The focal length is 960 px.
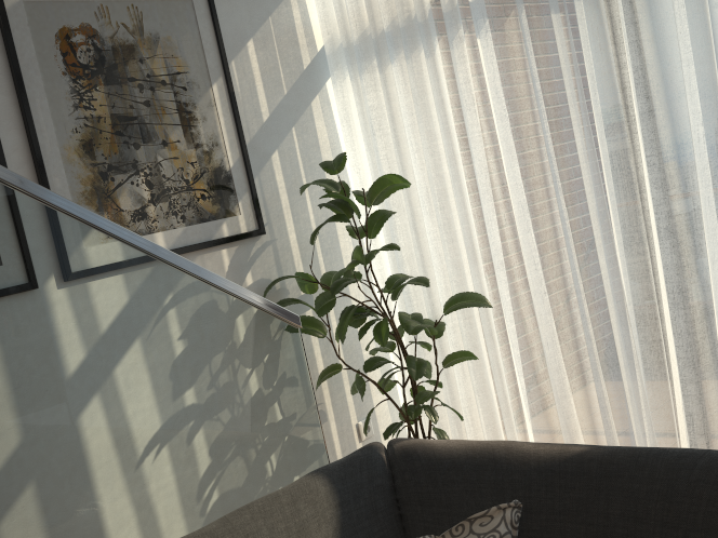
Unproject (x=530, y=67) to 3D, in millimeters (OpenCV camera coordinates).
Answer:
(586, -689, 3317)

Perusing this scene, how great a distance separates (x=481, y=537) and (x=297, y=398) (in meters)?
0.70

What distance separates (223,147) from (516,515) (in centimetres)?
226

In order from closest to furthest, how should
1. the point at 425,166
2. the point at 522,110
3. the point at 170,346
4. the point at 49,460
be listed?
the point at 49,460 → the point at 170,346 → the point at 522,110 → the point at 425,166

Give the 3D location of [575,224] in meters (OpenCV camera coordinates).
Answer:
(0.77, -0.16, 3.40)

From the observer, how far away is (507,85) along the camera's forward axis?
341cm

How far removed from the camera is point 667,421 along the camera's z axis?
129 inches

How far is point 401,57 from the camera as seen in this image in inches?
145

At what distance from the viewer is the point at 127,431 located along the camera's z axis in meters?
1.88

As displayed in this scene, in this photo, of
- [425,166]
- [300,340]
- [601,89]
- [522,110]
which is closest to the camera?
[300,340]

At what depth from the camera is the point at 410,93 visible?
146 inches

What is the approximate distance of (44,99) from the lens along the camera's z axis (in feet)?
10.1

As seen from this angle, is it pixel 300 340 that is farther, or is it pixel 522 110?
pixel 522 110

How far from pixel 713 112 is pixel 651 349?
0.81 m

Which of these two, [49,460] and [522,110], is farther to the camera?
[522,110]

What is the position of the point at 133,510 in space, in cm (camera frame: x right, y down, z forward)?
(-45, 48, 187)

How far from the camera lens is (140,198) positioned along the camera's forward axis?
3.30 meters

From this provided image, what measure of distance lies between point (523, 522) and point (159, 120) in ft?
7.20

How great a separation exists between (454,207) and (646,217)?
75 cm

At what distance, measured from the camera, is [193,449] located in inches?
78.3

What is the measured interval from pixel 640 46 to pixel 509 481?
1.78 meters

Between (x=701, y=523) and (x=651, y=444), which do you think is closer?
(x=701, y=523)

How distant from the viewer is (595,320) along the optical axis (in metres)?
3.44
